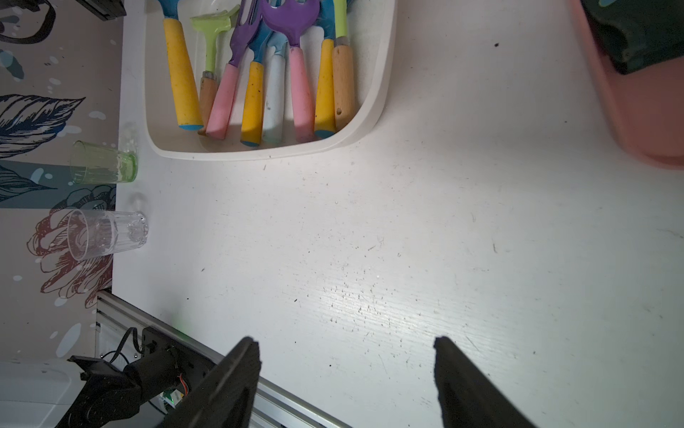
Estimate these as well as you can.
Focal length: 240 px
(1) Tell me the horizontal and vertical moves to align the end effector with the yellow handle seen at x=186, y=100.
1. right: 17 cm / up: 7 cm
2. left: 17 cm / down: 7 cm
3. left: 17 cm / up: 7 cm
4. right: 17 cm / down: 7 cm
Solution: 3
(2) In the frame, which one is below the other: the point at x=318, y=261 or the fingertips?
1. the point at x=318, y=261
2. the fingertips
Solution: 2
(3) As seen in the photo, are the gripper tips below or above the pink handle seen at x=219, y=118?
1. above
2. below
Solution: 2
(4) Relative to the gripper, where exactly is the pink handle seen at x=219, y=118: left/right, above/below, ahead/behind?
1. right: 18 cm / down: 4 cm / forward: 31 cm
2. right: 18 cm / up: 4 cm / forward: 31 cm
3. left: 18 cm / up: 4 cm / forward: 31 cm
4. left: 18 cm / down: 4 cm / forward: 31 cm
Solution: 3
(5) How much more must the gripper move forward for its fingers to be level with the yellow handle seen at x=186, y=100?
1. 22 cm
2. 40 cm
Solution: 1
